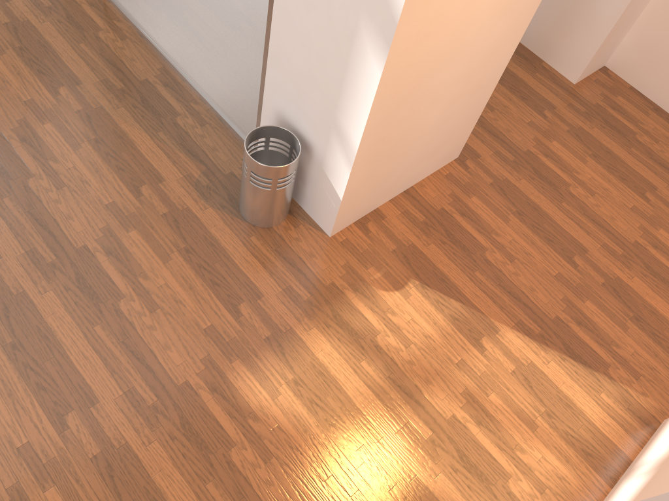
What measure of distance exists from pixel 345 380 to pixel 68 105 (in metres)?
2.02

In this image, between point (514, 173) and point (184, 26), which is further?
point (514, 173)

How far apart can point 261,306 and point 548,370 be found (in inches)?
53.5

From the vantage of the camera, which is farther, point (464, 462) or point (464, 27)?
point (464, 462)

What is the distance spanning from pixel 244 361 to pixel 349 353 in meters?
0.46

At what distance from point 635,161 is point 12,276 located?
11.5ft

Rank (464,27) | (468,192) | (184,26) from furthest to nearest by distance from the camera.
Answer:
(468,192) → (184,26) → (464,27)

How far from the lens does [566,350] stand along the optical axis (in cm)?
277

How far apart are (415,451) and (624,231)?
1837 mm

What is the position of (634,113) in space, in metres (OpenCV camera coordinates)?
(2.02, -0.93, 3.90)

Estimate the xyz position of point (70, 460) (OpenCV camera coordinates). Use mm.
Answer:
(-963, 765, 2111)

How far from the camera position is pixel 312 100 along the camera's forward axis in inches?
95.3

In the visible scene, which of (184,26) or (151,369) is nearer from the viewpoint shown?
(151,369)

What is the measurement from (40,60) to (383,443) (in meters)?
2.68

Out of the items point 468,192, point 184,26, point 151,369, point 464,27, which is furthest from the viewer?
point 468,192

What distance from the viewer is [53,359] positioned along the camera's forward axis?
2297 millimetres

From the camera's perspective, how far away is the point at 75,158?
285 centimetres

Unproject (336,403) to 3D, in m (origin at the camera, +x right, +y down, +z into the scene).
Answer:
(0.01, 0.64, 2.41)

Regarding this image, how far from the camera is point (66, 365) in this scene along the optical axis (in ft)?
7.52

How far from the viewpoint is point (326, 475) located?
7.38ft

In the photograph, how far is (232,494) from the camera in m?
2.15

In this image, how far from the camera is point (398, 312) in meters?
2.71

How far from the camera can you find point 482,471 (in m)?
2.37
